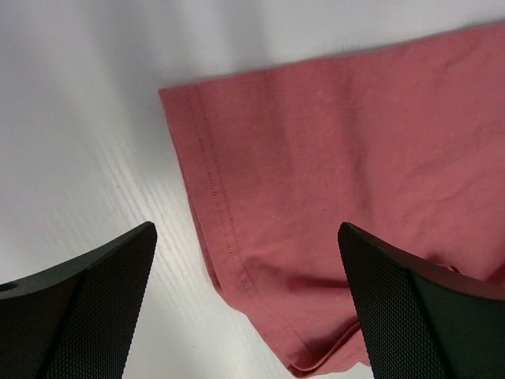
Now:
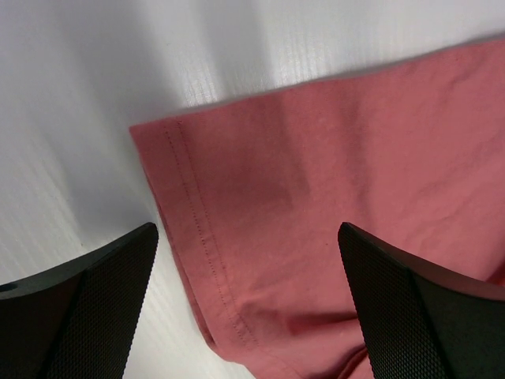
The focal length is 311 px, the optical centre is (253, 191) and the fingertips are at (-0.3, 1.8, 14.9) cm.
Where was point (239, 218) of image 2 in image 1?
[245, 176]
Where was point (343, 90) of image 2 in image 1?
[338, 67]
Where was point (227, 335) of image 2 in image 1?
[232, 282]
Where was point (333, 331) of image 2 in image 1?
[329, 294]
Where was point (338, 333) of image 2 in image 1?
[333, 297]
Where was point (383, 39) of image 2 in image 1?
[375, 24]
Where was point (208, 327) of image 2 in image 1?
[216, 272]
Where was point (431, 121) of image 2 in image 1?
[426, 101]
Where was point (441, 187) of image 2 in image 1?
[440, 166]
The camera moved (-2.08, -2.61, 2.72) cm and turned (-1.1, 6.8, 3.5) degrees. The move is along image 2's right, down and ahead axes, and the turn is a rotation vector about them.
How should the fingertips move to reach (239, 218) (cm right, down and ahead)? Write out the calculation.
Same point in image 1: (245, 176)
Lens distortion: small
With the camera's turn undone = (245, 176) rotated by (1.1, -6.8, -3.5) degrees = (207, 171)
Parallax in y = 171 − 218 = -47 px
Pixels from centre = 171 − 191 = -20 px
Depth = (focal length × move down − pixels from centre × move ahead) / parallax = (311 × (-2.61) − (-20) × 2.72) / (-47) = (-811.71 − (-54.4)) / (-47) = -757.31 / (-47) = 16.1 cm
Right of the camera = (x − centre x) × depth / focal length = (239 − 253) × 16.1 / 311 = -0.7 cm
Down from the camera = (y − centre y) × depth / focal length = (218 − 191) × 16.1 / 311 = 1.4 cm
Offset = (right, down, depth) − fingertips = (-0.7, 1.4, 16.1) − (-0.3, 1.8, 14.9) = (-0.4, -0.4, 1.2) cm
Would closing now pinch that exact spot? maybe
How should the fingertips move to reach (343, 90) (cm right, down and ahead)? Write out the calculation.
Same point in image 1: (338, 67)
Lens distortion: small
With the camera's turn undone = (338, 67) rotated by (1.1, -6.8, -3.5) degrees = (292, 59)
Parallax in x = 292 − 343 = -51 px
Pixels from centre = 292 − 253 = 39 px
Depth = (focal length × move right − pixels from centre × move ahead) / parallax = (311 × (-2.08) − 39 × 2.72) / (-51) = (-646.88 − 106.08) / (-51) = -752.96 / (-51) = 14.8 cm
Right of the camera = (x − centre x) × depth / focal length = (343 − 253) × 14.8 / 311 = 4.3 cm
Down from the camera = (y − centre y) × depth / focal length = (90 − 191) × 14.8 / 311 = -4.8 cm
Offset = (right, down, depth) − fingertips = (4.3, -4.8, 14.8) − (-0.3, 1.8, 14.9) = (4.6, -6.6, -0.1) cm
Would closing now pinch that exact spot? no
